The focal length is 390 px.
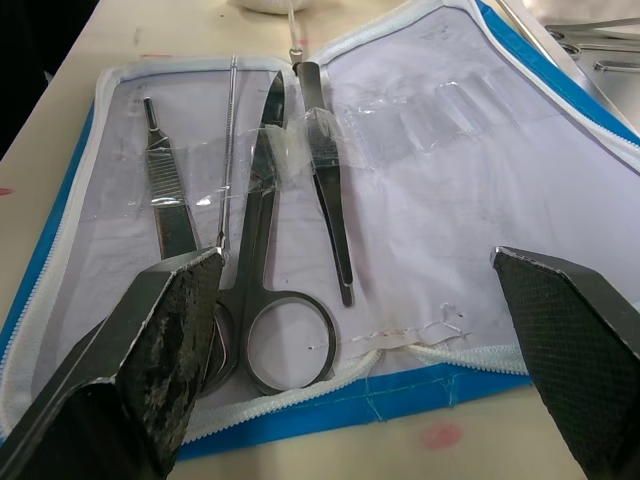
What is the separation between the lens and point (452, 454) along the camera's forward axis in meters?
0.077

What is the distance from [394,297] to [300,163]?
2.18 inches

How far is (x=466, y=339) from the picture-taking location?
3.45 inches

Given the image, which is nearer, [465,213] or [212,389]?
[212,389]

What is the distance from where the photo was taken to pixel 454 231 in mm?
105

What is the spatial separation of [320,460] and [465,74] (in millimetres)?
141

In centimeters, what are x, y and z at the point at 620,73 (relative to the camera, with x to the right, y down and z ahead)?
(12.6, -6.7, 16.1)

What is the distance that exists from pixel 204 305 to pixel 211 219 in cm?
3.4

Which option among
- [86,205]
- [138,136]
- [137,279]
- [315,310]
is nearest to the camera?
[137,279]

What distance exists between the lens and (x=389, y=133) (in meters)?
0.131

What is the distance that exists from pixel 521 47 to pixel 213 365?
17.0 centimetres

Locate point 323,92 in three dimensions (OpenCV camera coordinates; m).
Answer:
(0.002, -0.056, 0.154)

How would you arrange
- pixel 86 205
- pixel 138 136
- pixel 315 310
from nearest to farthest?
pixel 315 310
pixel 86 205
pixel 138 136

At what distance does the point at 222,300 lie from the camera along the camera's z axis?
0.097m

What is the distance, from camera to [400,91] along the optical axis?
0.146 m

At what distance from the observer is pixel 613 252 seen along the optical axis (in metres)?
0.097

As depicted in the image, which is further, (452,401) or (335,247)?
(335,247)

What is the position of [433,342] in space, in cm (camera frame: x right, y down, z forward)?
(2.6, 2.4, 8.8)

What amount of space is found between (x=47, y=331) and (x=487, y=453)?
3.88 inches

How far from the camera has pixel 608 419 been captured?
2.37 inches

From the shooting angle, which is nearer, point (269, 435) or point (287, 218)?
point (269, 435)

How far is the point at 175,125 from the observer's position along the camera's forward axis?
14.3 centimetres

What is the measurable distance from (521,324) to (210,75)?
149 mm
